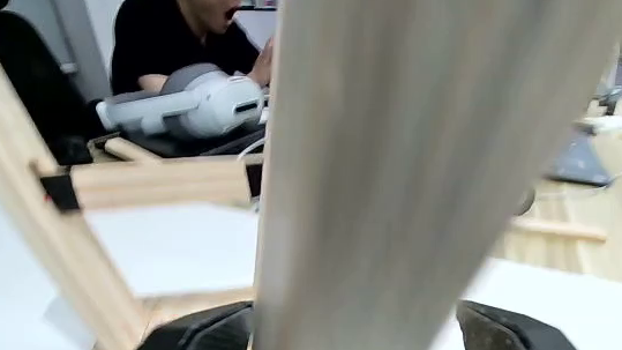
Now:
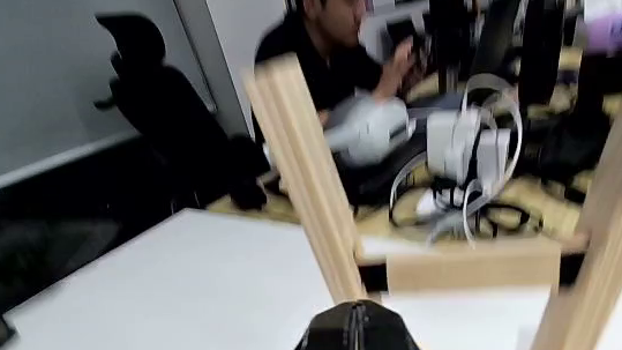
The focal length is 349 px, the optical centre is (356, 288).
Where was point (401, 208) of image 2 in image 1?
hidden
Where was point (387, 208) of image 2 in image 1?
hidden
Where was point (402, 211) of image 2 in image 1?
hidden
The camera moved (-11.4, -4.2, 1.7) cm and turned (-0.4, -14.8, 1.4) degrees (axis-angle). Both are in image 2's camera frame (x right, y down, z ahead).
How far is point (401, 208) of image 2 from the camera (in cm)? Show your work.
In image 1: hidden, so can't triangulate
Estimated depth ~ 56.3 cm
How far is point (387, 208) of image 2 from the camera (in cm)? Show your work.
In image 1: hidden, so can't triangulate
Estimated depth ~ 57.8 cm
